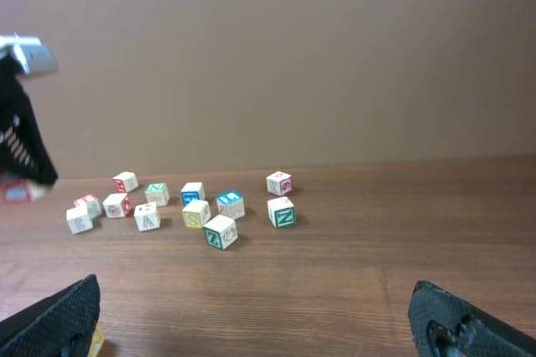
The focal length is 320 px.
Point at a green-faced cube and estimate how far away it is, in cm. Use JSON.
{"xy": [157, 194], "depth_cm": 53.9}
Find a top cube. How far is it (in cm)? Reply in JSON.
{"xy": [124, 179], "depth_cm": 60.2}
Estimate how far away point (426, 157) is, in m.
0.599
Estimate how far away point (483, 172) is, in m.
0.528
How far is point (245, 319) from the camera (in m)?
0.315
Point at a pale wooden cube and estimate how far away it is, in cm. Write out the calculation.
Pixel: (197, 214)
Opposite edges: (182, 214), (210, 214)
Size in pixels = 210 - 182 = 28 px
Real size ~ 4.3 cm
Depth = focal length * real size / size in pixels = 320 * 4.3 / 28 = 49.1 cm
